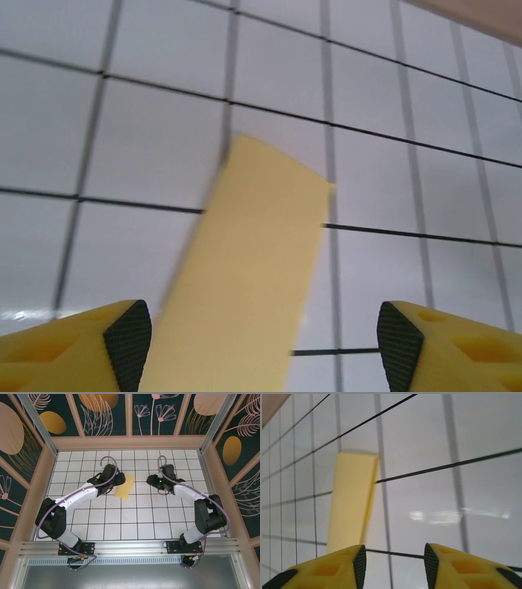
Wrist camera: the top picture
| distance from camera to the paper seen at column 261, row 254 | 9.9 inches. |
